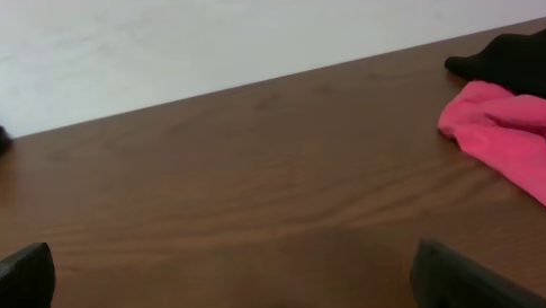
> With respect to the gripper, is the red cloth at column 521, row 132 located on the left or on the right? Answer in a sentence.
Measured against the claw, the red cloth at column 521, row 132 lies right.
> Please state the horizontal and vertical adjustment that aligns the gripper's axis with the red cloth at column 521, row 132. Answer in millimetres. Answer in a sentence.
The alignment correction needed for the red cloth at column 521, row 132 in the gripper's frame is 268 mm right and 64 mm down.
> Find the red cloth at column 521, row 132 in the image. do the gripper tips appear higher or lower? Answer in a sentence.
In the image, the gripper tips appear lower than the red cloth at column 521, row 132.
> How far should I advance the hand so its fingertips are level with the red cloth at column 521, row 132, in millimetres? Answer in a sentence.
The fingertips would draw even with the red cloth at column 521, row 132 after a forward move of 236 mm.
